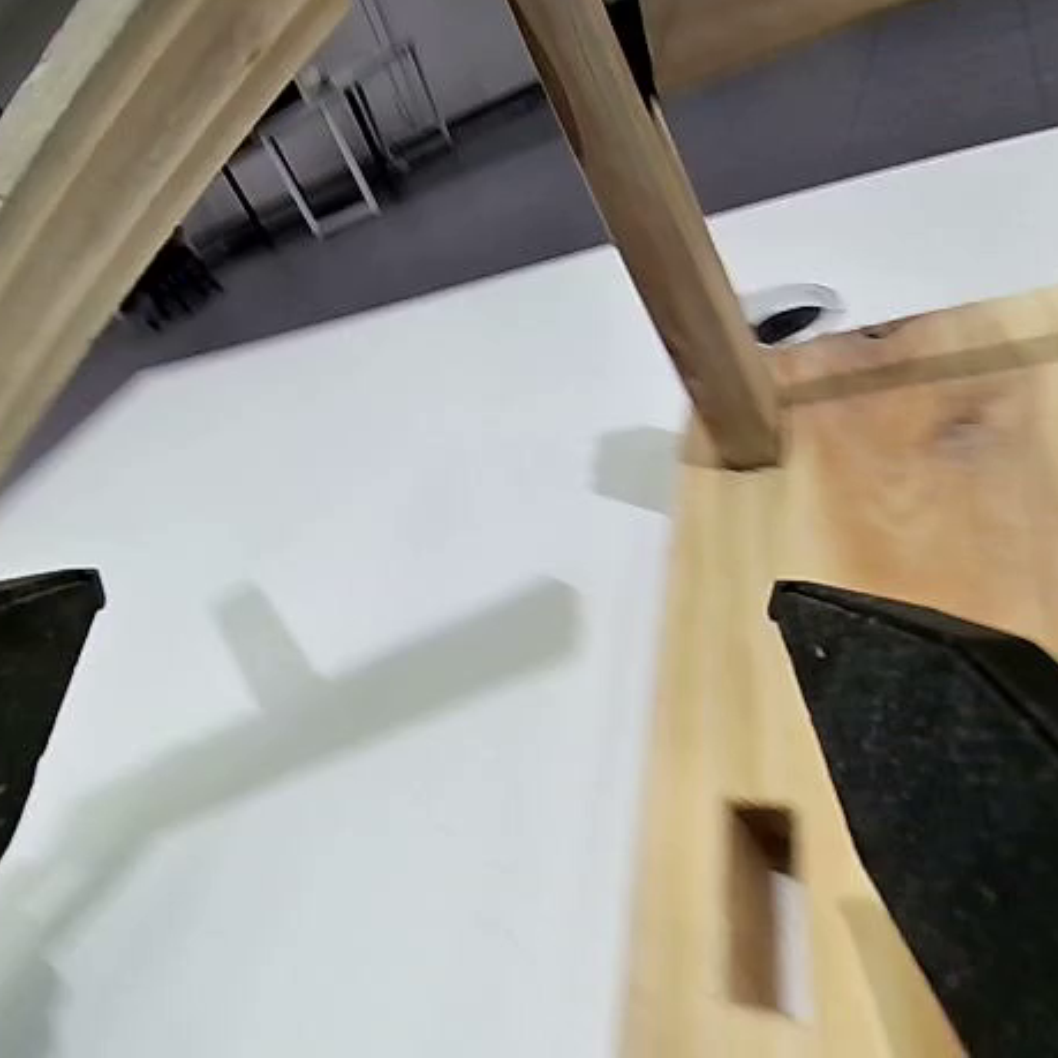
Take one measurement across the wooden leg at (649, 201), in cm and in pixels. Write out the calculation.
Physical size ≈ 2.3 cm
Endpoints: (606, 220), (688, 184)
Size in pixels = √((688 − 606)² + (220 − 184)²) = 90 px
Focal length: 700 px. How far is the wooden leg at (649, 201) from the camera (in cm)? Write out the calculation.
Distance = focal length × physical size ÷ size in pixels = 700 × 2.3 ÷ 90 = 17.9 cm
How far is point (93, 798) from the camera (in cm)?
27.5
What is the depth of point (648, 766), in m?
0.156
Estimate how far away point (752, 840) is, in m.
0.146
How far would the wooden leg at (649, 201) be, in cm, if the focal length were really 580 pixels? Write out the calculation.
Distance = focal length × physical size ÷ size in pixels = 580 × 2.3 ÷ 90 = 14.8 cm
